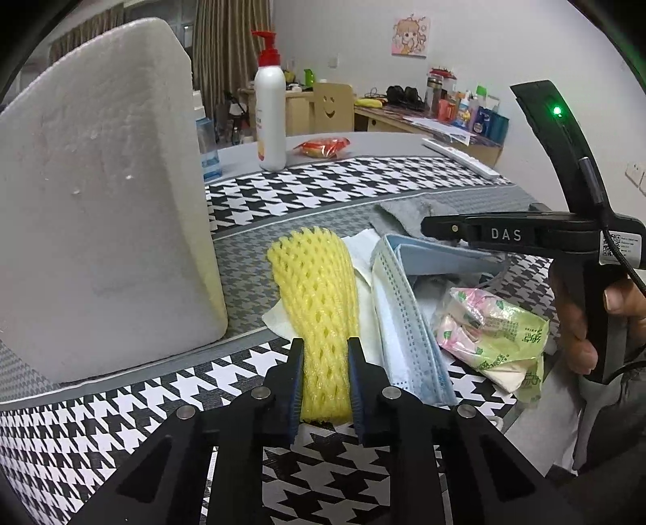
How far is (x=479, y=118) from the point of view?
31.79 inches

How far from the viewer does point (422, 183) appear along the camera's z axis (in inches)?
12.13

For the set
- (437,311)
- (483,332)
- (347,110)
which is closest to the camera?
(483,332)

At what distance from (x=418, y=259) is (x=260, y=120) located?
0.262 metres

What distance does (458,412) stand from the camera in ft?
0.205

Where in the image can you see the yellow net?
(315,291)

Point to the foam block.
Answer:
(101, 202)

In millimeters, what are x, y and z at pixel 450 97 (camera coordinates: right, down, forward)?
(624, -912, 867)

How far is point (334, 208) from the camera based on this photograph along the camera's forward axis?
0.803 feet

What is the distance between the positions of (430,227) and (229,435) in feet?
0.640

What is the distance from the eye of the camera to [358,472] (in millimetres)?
94

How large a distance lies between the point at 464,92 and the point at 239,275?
1.389 meters

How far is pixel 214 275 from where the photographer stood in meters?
0.126

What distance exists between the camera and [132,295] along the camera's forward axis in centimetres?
8.5

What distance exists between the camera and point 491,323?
0.389ft

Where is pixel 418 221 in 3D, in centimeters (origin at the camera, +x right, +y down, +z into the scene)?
(7.9, -5.0, 19.7)

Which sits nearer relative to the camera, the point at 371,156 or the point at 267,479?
the point at 267,479

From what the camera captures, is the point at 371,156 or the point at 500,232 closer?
the point at 500,232

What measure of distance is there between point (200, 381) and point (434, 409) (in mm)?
120
